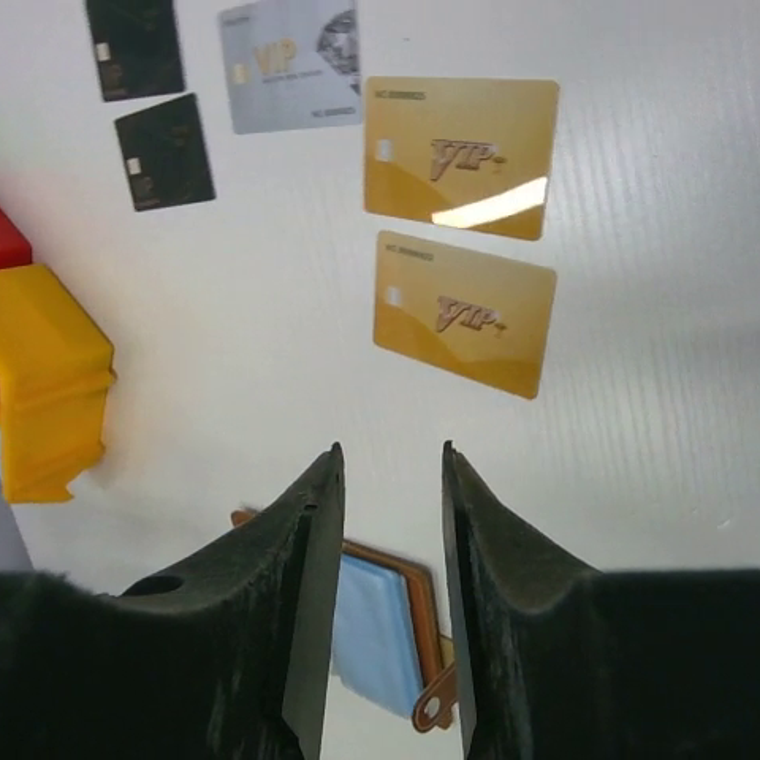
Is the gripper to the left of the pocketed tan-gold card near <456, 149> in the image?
Yes.
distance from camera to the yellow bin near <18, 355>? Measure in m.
0.409 m.
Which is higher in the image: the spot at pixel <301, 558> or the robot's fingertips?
The robot's fingertips.
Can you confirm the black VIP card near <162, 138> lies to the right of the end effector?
No.
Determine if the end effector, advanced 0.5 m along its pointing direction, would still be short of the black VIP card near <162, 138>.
No.
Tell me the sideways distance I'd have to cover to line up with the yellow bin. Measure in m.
0.258 m left.
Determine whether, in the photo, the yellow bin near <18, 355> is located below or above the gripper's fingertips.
Above.
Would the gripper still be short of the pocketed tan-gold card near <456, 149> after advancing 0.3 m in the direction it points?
No.
